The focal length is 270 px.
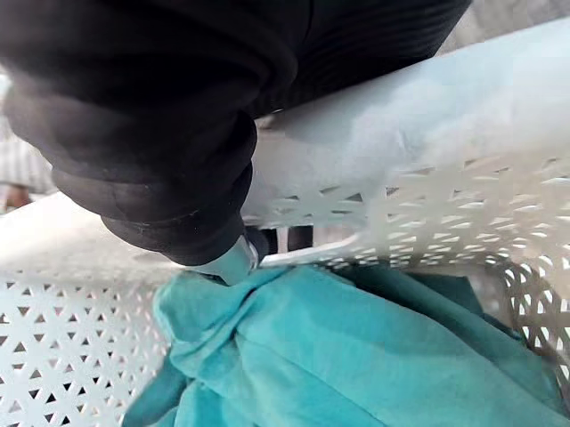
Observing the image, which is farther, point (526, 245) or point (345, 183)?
point (526, 245)

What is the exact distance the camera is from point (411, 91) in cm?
7.0

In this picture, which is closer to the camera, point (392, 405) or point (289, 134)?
point (289, 134)

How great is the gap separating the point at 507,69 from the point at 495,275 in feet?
0.613

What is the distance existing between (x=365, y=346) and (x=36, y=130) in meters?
0.146

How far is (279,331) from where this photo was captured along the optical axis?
154 millimetres

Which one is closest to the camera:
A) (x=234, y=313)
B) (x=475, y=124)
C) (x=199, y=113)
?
(x=199, y=113)

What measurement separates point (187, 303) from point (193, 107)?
159 millimetres

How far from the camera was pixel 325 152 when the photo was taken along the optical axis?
2.97 inches

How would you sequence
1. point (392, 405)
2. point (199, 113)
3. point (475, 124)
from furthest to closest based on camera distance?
point (392, 405) > point (475, 124) > point (199, 113)

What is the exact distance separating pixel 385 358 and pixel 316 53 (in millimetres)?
130

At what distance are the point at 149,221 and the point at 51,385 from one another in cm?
19.9

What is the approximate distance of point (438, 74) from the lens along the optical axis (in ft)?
0.223

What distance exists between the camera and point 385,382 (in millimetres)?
125

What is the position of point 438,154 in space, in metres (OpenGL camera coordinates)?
(0.046, 0.020, -0.077)

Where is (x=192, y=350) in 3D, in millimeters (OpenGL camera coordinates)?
(-57, -84, -180)

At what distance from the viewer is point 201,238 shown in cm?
7.0

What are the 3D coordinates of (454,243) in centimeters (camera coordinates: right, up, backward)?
(9.4, -1.0, -14.4)

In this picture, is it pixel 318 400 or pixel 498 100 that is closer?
pixel 498 100

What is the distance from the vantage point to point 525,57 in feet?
0.206

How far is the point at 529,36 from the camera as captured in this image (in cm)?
6.2

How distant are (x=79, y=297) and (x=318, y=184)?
0.214 metres

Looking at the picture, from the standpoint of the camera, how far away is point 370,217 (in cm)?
10.9
